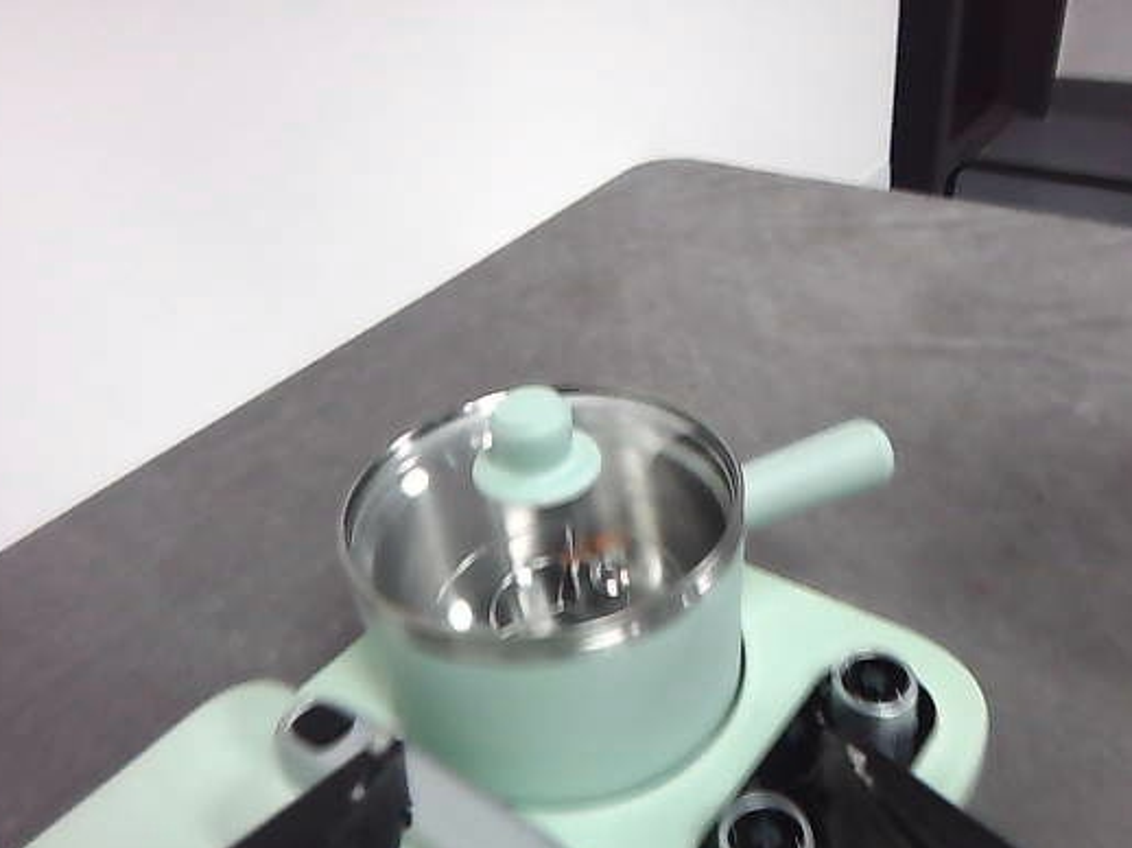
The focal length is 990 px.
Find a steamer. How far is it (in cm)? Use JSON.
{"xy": [556, 680], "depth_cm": 34.0}
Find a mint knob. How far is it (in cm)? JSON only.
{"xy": [534, 449], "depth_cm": 36.2}
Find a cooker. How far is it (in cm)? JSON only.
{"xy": [553, 733], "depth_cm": 35.6}
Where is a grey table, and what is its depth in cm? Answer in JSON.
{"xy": [1034, 394], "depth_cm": 67.1}
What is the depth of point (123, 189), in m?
0.629
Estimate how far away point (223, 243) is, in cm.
69.9
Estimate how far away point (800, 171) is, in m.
1.380
